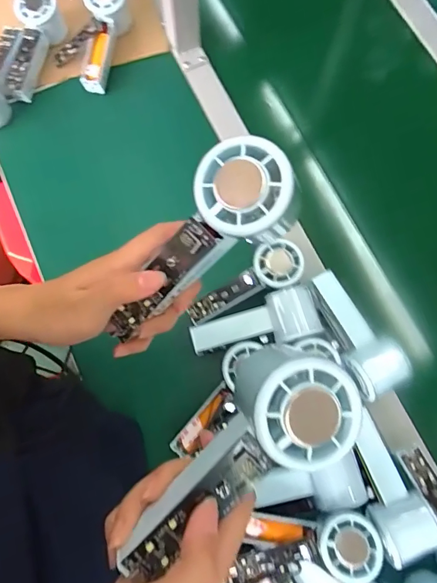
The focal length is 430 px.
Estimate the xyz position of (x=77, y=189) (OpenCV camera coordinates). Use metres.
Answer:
(-0.250, -0.182, 0.745)

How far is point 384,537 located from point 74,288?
1.345ft

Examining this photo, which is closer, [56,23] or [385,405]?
[385,405]

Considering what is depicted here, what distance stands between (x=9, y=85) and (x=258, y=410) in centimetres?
57.0

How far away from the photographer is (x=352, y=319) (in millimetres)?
528

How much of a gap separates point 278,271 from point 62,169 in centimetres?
44.2

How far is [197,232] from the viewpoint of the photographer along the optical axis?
0.263 m

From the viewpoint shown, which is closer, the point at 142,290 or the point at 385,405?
the point at 142,290

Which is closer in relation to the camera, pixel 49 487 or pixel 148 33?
pixel 49 487

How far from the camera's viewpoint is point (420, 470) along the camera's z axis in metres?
0.487

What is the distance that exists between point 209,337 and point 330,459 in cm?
29.8

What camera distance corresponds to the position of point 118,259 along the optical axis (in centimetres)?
27.7

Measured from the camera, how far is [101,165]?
0.730 meters

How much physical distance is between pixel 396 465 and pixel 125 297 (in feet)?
1.295

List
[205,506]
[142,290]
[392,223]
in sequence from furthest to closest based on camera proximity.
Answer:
[392,223] > [142,290] > [205,506]

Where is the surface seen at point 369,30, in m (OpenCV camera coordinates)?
(0.288, -0.507, 0.820)

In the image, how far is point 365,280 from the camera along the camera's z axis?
0.757 meters

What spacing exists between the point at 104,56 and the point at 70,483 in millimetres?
537

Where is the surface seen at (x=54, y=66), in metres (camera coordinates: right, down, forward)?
(-0.244, -0.335, 0.615)

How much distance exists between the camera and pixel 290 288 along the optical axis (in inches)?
19.96

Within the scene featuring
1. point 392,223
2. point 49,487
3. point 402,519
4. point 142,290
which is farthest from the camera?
point 392,223

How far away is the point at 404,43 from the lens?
0.769m

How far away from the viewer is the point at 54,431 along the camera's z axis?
386 millimetres
